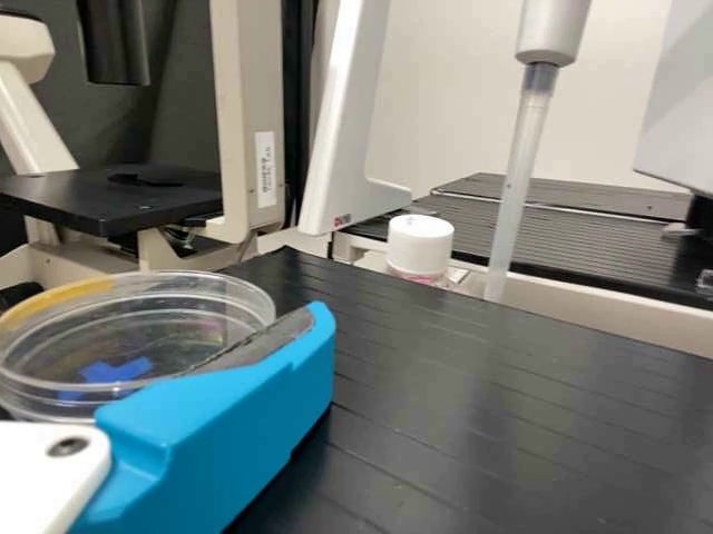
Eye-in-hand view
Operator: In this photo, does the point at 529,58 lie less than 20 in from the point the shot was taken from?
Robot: Yes.
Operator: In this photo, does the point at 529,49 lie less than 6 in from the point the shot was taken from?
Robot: No.
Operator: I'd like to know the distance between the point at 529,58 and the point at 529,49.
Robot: About 7 mm.
